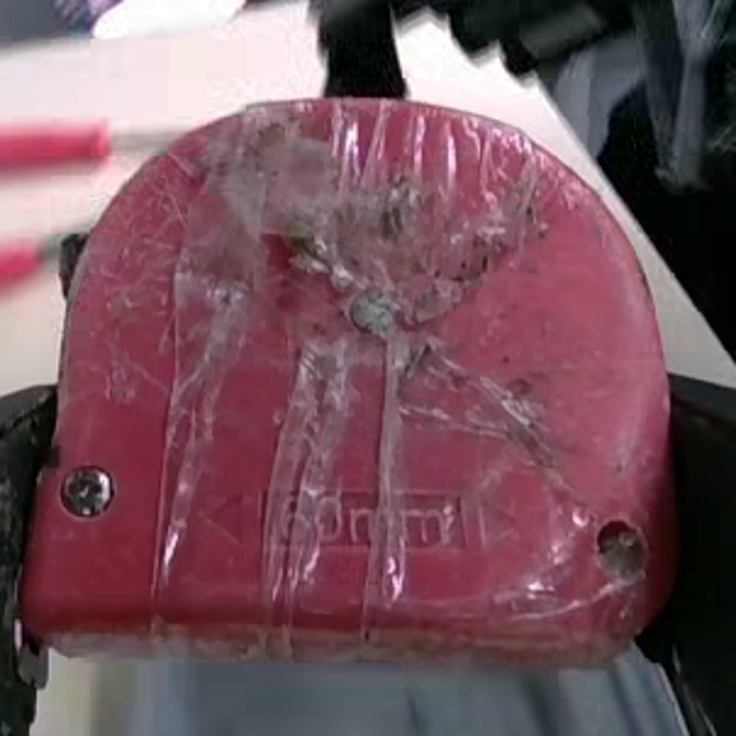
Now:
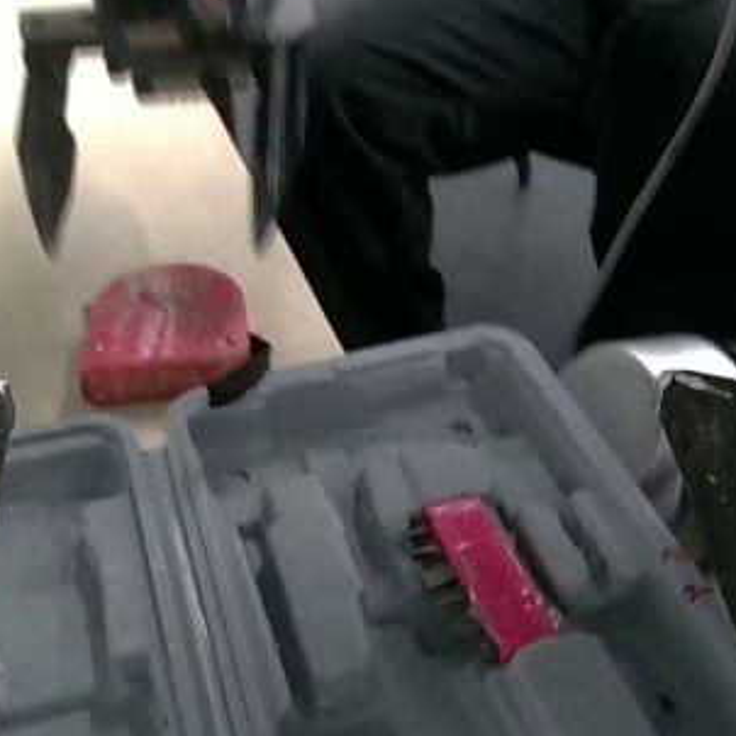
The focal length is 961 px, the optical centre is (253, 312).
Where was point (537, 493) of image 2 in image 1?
out of view
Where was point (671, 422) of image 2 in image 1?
on the gripper
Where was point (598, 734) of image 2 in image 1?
out of view
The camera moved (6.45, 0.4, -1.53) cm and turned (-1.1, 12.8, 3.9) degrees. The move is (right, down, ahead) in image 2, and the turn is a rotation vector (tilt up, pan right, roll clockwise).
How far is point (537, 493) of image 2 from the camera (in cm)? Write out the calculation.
In image 1: out of view, so can't triangulate
Estimated depth ≈ 26.3 cm
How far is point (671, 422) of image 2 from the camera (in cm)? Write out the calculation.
In image 1: it moves with the camera, so can't triangulate
Estimated depth ≈ 10.4 cm
